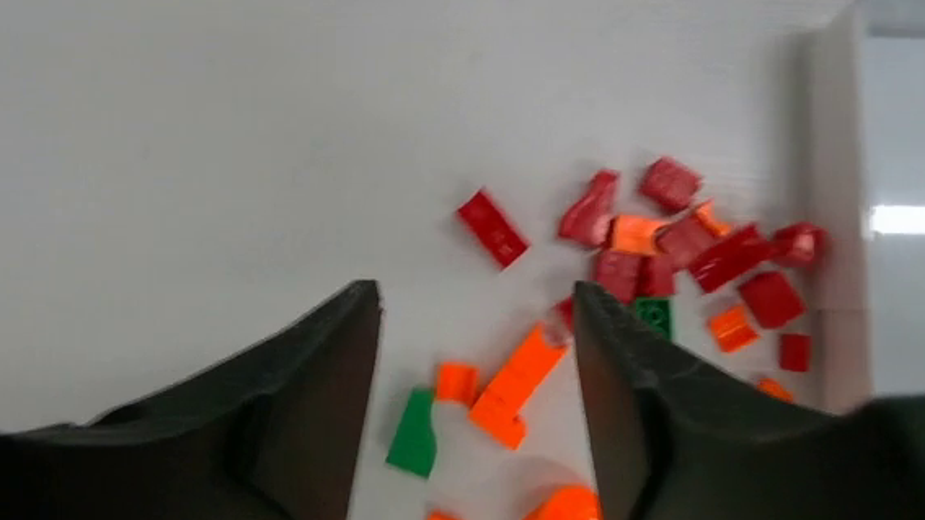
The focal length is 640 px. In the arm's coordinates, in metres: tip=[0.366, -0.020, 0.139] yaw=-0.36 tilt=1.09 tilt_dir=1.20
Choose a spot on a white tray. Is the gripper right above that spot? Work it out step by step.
White tray: pixel (914, 64)
Where the gripper would land: (480, 320)
Gap right in the picture ≈ 0.199 m
Gap up in the picture ≈ 0.113 m
Picture right, in the arm's axes = (cos(yaw), sin(yaw)) = (cos(-0.36), sin(-0.36)) = (0.936, -0.352)
Picture up, in the arm's axes = (-sin(yaw), cos(yaw)) = (0.352, 0.936)
Move = gap right × picture right + gap up × picture up = 0.199 × (0.936, -0.352) + 0.113 × (0.352, 0.936) = (0.226, 0.036) m
Goal = tip + move = (0.366, -0.020) + (0.226, 0.036) = (0.592, 0.016) m
Distance to move = √(0.226² + 0.036²) = 0.229 m
Lined up (within 0.02 m)? 0.229 ≥ 0.02, so no
